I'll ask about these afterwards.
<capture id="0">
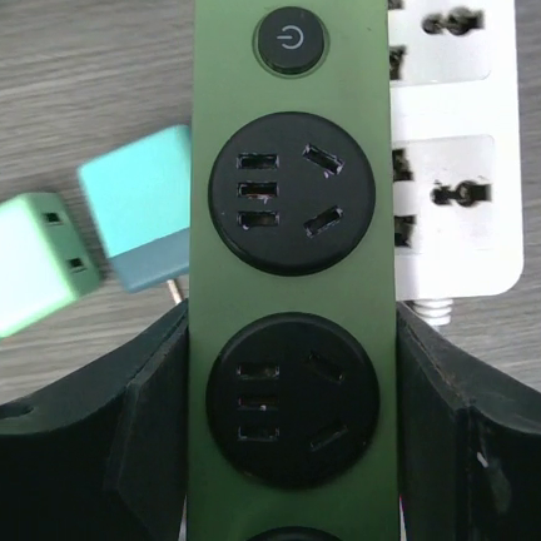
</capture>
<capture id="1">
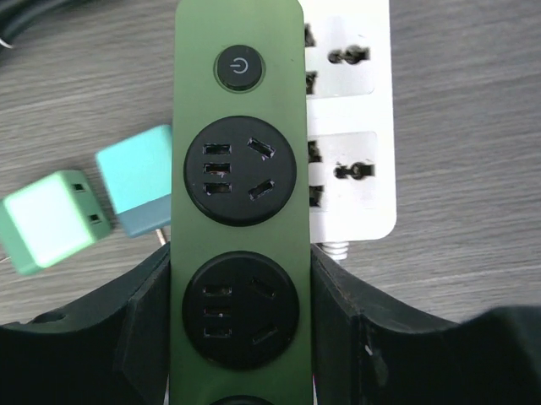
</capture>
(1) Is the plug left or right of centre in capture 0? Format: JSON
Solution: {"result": "left"}
